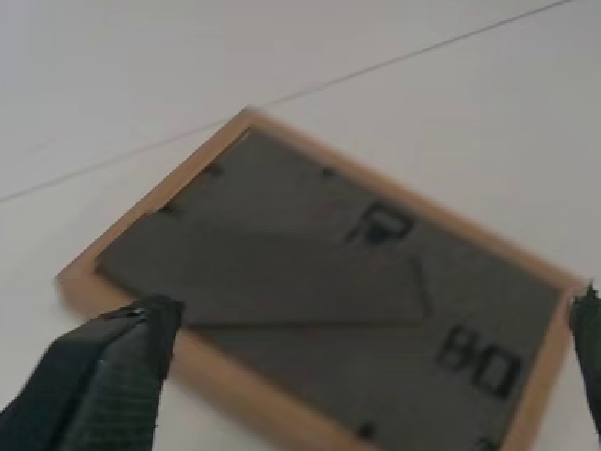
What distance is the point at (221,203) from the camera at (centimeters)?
About 23.7 centimeters.
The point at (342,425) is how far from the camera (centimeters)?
About 18.5 centimeters.
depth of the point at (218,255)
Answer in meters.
About 0.218 meters.
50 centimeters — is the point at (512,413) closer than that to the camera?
Yes.
